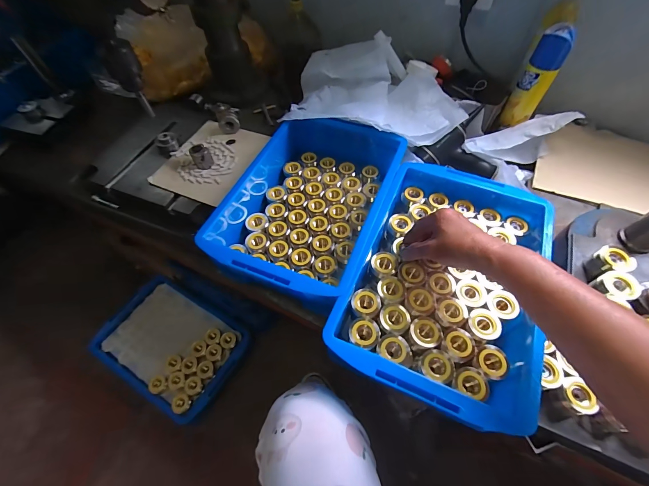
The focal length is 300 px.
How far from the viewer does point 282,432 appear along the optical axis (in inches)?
12.73

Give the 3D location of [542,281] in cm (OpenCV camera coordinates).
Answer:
(20.6, 3.7, 28.3)

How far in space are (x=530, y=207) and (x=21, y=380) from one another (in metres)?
1.253

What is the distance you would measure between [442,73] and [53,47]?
88.1 centimetres

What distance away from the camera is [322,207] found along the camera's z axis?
0.558m

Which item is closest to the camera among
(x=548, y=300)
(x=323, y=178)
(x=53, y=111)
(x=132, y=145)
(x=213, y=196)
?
(x=548, y=300)

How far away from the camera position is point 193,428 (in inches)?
30.05

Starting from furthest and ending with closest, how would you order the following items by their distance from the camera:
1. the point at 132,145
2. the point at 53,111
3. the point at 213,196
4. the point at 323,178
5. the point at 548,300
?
1. the point at 53,111
2. the point at 132,145
3. the point at 323,178
4. the point at 213,196
5. the point at 548,300

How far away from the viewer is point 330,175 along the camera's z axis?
0.591 meters

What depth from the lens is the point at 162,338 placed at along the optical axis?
79.1 centimetres

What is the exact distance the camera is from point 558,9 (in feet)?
1.664

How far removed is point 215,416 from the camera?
2.576ft

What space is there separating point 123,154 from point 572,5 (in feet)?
2.844

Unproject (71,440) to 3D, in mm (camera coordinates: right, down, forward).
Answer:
(-661, 517, 785)

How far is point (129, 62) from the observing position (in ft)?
1.509

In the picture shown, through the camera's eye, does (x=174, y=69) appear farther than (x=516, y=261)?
Yes

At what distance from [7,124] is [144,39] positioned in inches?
14.73

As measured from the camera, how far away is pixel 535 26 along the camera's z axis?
559mm

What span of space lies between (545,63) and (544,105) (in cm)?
18.6

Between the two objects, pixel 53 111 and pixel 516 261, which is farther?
pixel 53 111

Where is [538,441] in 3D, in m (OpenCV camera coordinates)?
(0.272, 0.251, 0.380)

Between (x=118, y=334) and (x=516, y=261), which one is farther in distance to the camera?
(x=118, y=334)

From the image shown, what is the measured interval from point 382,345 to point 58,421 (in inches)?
37.42
